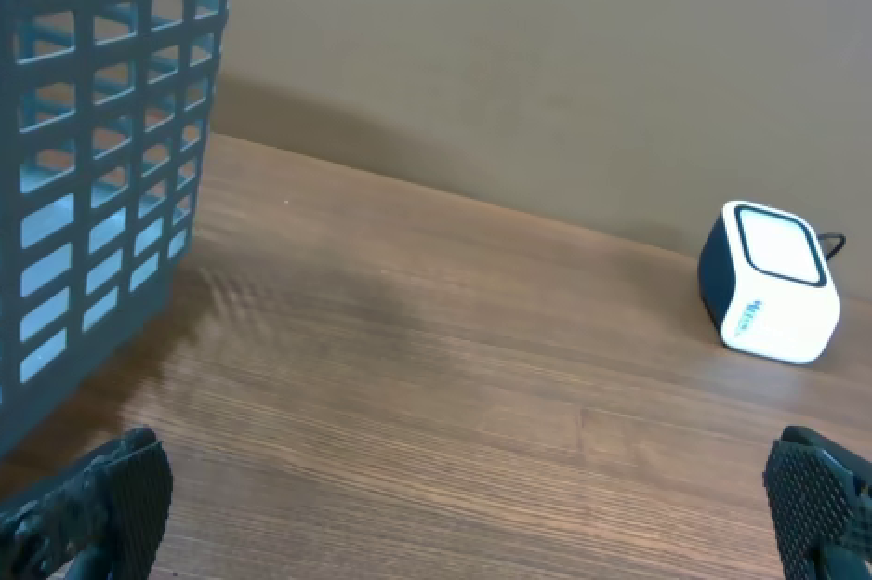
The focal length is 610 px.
1. What is the depth gap between the gripper fingertips and the basket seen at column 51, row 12, along the approach direction only?
13.1 cm in the pointing direction.
2. Shift needed to aim at the basket, excluding any forward motion?
13.3 cm to the left and 5.6 cm up should do it.
